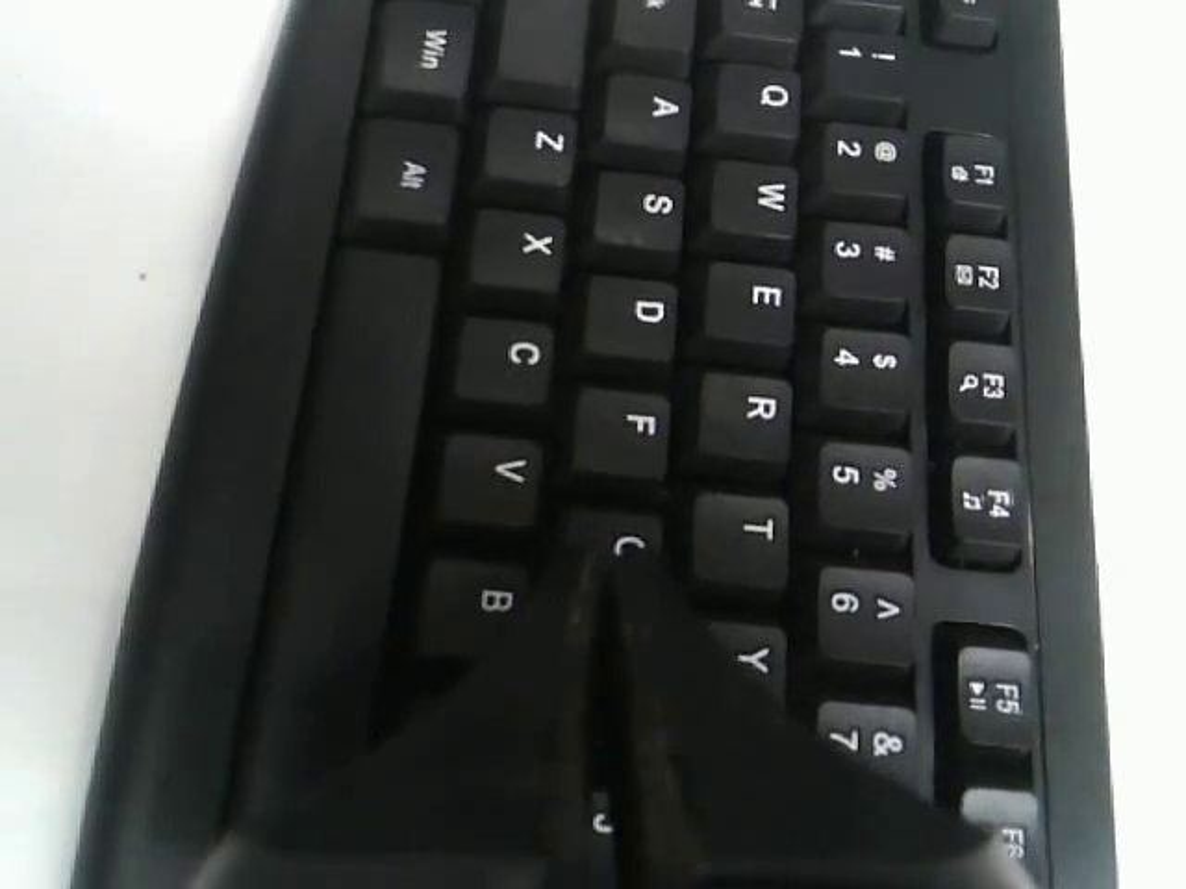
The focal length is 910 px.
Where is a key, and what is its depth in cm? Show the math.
Location: (404, 162)
Edges: (392, 245), (409, 122)
Apparent size = sqrt((409 - 392)^2 + (245 - 122)^2) = 124 px
Actual size: about 2.1 cm
Depth = focal length * actual size / apparent size = 910 * 2.1 / 124 = 15.4 cm
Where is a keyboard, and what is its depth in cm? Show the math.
Location: (697, 282)
Edges: (169, 444), (1085, 444)
Apparent size = 1085 - 169 = 916 px
Actual size: about 14.4 cm
Depth = focal length * actual size / apparent size = 910 * 14.4 / 916 = 14.3 cm
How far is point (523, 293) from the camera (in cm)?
14.4
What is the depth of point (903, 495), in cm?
13.9
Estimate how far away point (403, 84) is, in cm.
15.3
